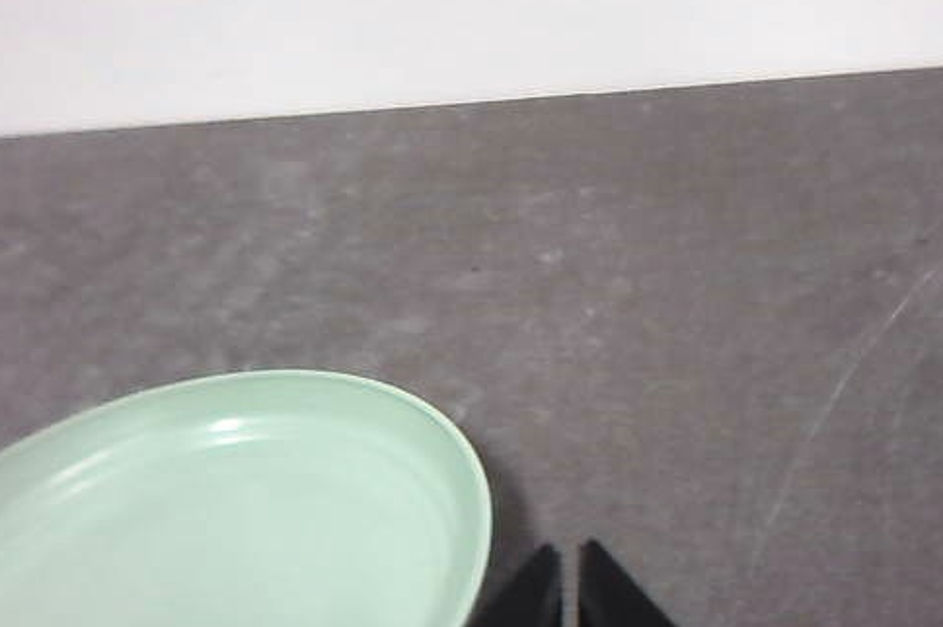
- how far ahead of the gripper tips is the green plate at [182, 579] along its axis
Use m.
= 0.141
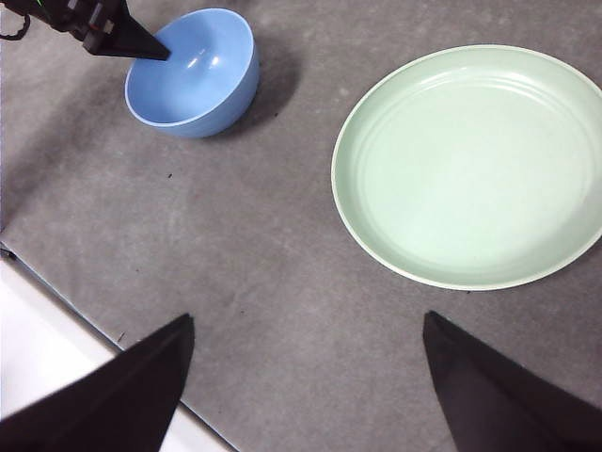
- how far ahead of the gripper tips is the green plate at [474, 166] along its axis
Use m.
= 0.218
